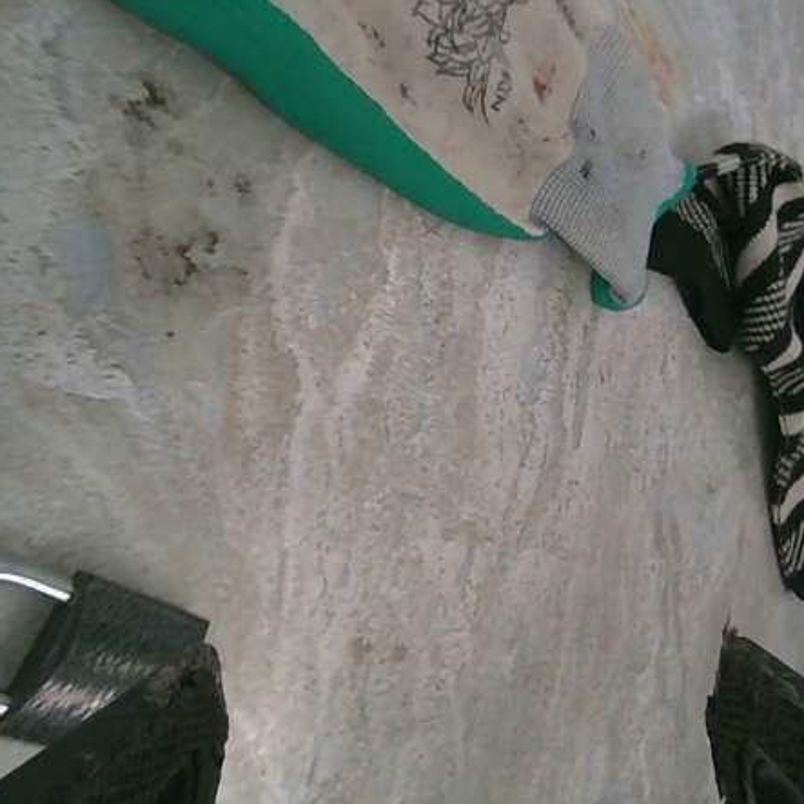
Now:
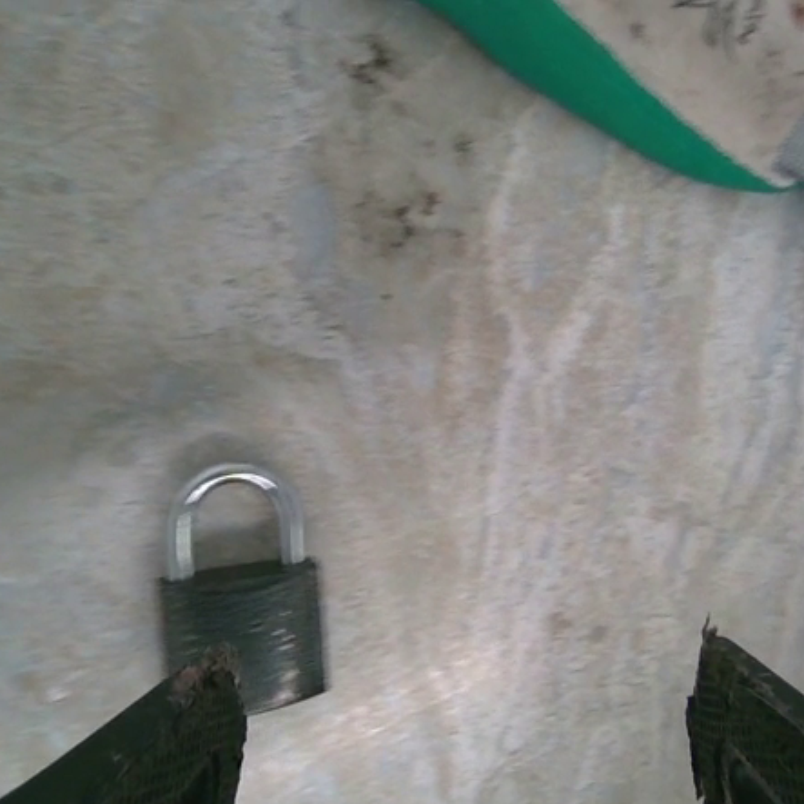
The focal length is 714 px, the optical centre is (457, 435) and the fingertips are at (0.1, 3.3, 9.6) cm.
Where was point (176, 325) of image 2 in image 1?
out of view
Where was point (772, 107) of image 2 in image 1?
[523, 167]
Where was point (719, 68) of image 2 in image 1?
[477, 130]
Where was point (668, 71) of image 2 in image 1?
[433, 129]
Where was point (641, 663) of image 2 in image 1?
[441, 677]
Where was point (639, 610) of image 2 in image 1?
[436, 627]
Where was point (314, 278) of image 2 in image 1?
[90, 315]
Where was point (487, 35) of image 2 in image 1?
[265, 84]
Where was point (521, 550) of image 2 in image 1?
[321, 580]
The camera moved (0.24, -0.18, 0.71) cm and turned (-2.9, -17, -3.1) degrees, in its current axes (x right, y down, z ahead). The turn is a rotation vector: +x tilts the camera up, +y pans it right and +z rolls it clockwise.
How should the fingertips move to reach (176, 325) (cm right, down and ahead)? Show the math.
Same point in image 1: out of view, so can't triangulate
Depth ~ 14.1 cm
Right of the camera = (x - centre x) * depth / focal length = (176 - 457) * 14.1 / 714 = -5.5 cm
Down from the camera = (y - centre y) * depth / focal length = (325 - 435) * 14.1 / 714 = -2.2 cm
Offset = (right, down, depth) - fingertips = (-5.5, -2.2, 14.1) - (0.1, 3.3, 9.6) = (-5.6, -5.5, 4.5) cm
Would the fingertips close on that exact spot? no
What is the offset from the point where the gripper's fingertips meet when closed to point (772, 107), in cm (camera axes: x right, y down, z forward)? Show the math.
Same point in image 1: (523, 167)
Lens distortion: small
With the camera's turn undone = (523, 167) rotated by (2.9, 17, 3.1) degrees = (771, 112)
Parallax in y = 112 - 107 = 5 px, too small to triangulate
Depth ~ 18.0 cm
Right of the camera = (x - centre x) * depth / focal length = (772 - 457) * 18.0 / 714 = 7.9 cm
Down from the camera = (y - centre y) * depth / focal length = (107 - 435) * 18.0 / 714 = -8.3 cm
Offset = (right, down, depth) - fingertips = (7.9, -8.3, 18.0) - (0.1, 3.3, 9.6) = (7.8, -11.6, 8.4) cm
Would the fingertips close on that exact spot? no
